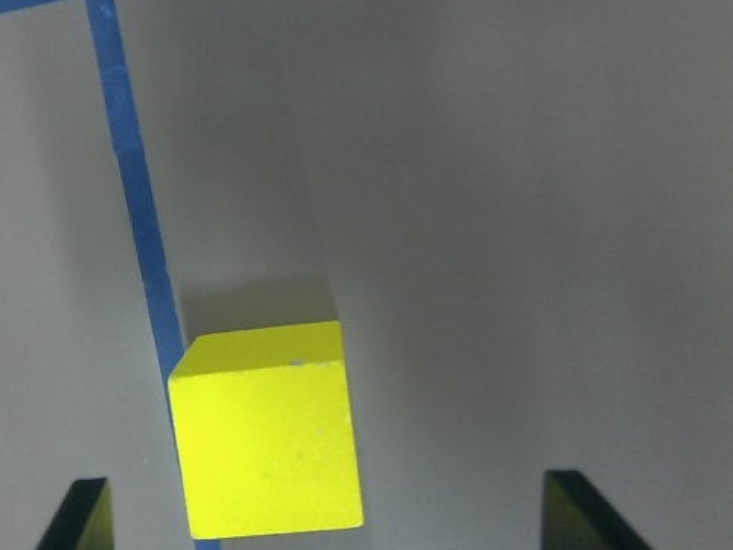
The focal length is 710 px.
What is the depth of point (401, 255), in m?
0.24
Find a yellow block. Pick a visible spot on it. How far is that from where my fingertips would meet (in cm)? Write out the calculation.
Where the fingertips would meet: pixel (322, 490), depth ≈ 16.0 cm
Yellow block: pixel (261, 413), depth ≈ 20.0 cm
Forward = object depth - fingertip depth = 20.0 - 16.0 = 4.0 cm
Right of the fingertips ≈ -1.4 cm
Down from the fingertips ≈ -0.8 cm
Total distance = √(forward² + right² + down²) = √(4.0² + (-1.4)² + (-0.8)²) = 4.3 cm
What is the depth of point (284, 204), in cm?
24.2
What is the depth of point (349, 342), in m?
0.25
